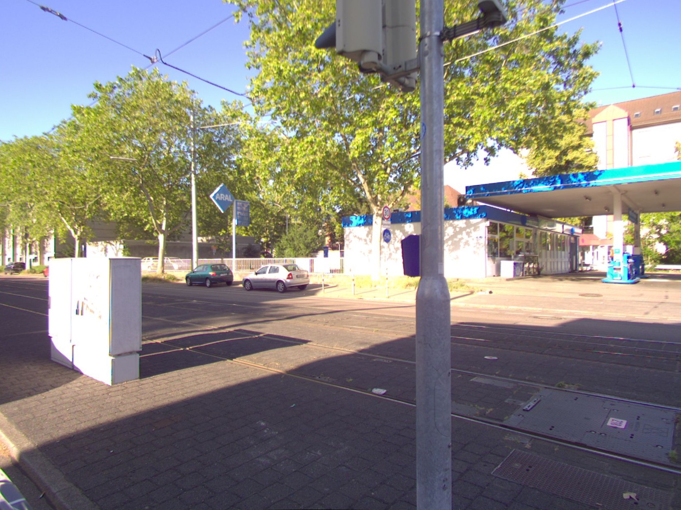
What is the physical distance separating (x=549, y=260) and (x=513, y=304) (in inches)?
833

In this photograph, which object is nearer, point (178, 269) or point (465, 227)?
point (465, 227)

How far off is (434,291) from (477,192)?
7.17 m

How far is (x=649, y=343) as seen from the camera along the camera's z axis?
6988 mm

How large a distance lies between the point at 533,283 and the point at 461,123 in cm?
2097

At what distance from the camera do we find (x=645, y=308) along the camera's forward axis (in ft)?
42.8

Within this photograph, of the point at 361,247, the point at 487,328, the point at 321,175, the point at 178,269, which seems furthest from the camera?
the point at 178,269

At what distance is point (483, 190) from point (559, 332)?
52.5 ft

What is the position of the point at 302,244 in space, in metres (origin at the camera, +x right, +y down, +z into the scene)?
(-2.80, -0.78, 31.20)

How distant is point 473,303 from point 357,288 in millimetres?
7249

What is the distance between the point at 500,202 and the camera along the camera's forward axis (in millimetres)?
25838

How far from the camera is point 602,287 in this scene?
1925 cm

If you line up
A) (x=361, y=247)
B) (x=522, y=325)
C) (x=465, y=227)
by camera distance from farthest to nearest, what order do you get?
(x=361, y=247)
(x=465, y=227)
(x=522, y=325)

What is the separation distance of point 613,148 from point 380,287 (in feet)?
145

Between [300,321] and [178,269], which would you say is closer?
[300,321]

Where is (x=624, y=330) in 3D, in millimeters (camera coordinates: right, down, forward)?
(5452, 1404, 8462)

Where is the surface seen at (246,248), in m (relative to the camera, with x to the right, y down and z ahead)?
(-12.77, -0.85, 56.93)

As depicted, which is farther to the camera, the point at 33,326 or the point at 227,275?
the point at 227,275

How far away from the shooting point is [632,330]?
8.39 meters

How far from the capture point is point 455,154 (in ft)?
6.44

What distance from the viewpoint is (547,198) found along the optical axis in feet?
79.9

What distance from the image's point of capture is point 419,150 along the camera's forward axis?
191 centimetres

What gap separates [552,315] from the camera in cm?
1148
